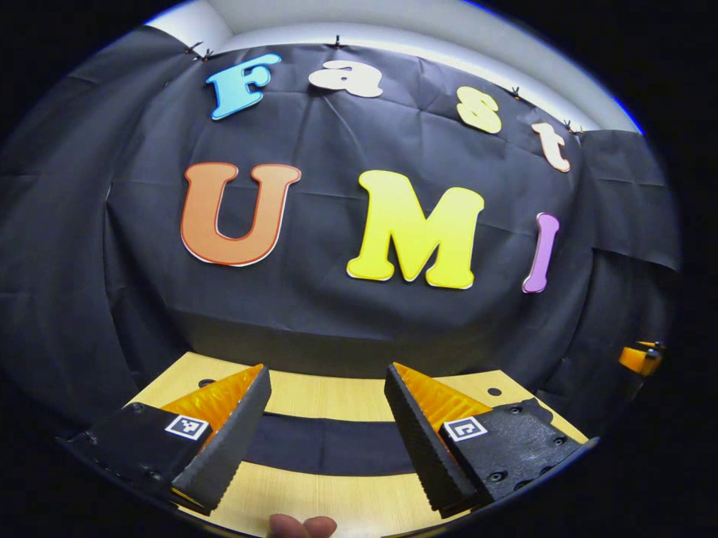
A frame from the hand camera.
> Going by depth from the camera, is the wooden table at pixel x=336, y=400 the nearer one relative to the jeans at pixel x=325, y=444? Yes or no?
no
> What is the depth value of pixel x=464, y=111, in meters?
Somewhere near 0.546 m.
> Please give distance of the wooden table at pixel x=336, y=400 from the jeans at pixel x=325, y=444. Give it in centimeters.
It's about 18.6 cm.
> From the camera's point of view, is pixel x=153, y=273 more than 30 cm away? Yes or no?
yes
